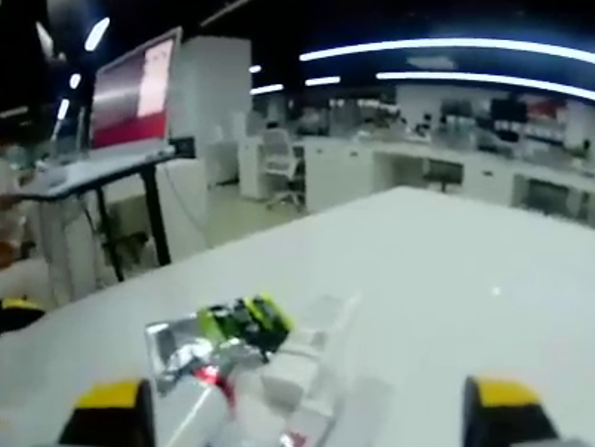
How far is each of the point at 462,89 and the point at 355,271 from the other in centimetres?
493.5

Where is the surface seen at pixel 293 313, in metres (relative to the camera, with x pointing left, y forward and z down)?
(0.005, 0.357, 0.106)

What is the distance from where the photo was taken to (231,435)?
0.630 feet

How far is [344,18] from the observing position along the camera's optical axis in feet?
12.024

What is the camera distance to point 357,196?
8.929ft

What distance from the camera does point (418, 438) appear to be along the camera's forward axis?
17.8 centimetres

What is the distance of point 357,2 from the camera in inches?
122.76

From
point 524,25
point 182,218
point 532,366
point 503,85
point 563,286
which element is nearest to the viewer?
point 532,366

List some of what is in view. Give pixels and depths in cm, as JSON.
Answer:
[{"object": "monitor", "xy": [132, 92], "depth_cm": 55.9}, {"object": "bottle", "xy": [193, 424], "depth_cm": 16.9}]

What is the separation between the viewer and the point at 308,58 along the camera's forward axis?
4.718 meters

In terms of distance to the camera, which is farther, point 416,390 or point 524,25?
point 524,25

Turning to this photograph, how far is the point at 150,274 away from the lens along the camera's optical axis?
46.6cm

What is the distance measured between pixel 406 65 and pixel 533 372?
17.101 ft

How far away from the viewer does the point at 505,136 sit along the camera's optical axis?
378.6 cm

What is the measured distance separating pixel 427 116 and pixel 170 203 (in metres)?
4.259

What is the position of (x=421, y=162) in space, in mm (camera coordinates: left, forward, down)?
(-1313, 3099, -677)

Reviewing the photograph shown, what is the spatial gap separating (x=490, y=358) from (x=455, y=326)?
6.5 centimetres

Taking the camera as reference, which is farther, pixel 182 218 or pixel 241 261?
pixel 182 218
